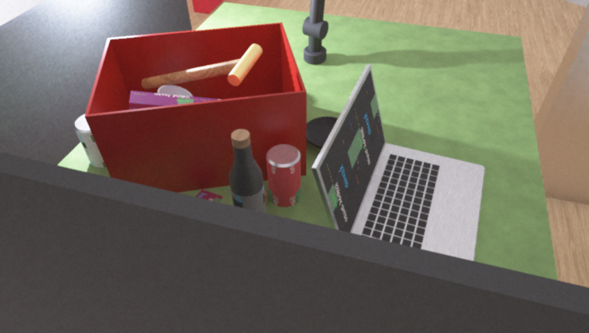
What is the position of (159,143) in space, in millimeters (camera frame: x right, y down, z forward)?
(-260, -45, 829)

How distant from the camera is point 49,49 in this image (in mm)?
1120

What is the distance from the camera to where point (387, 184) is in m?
0.916

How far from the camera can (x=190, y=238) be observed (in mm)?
333

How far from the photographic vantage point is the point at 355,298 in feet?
1.050

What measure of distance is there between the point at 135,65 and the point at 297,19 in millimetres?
697

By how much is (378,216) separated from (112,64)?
671mm

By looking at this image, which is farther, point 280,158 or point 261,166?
point 261,166

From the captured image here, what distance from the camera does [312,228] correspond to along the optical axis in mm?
305

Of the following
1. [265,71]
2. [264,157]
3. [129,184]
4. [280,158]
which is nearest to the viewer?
[129,184]

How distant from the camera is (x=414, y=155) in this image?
0.984 m

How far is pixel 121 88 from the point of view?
1021 mm

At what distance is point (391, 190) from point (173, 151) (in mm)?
453

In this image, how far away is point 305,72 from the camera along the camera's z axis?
1.272 metres

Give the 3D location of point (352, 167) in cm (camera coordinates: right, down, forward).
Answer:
(11.0, 0.2, 81.7)

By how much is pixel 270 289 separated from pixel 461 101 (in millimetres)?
970

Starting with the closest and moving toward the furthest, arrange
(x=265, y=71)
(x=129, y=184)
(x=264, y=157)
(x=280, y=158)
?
(x=129, y=184)
(x=280, y=158)
(x=264, y=157)
(x=265, y=71)

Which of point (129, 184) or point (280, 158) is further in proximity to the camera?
point (280, 158)

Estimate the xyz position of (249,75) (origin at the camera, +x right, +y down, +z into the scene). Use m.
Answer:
(-0.114, -0.231, 1.099)

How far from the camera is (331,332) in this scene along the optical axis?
0.368 metres

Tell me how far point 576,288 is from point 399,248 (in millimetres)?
109

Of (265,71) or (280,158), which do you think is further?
(265,71)

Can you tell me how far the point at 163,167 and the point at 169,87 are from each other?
8.44 inches
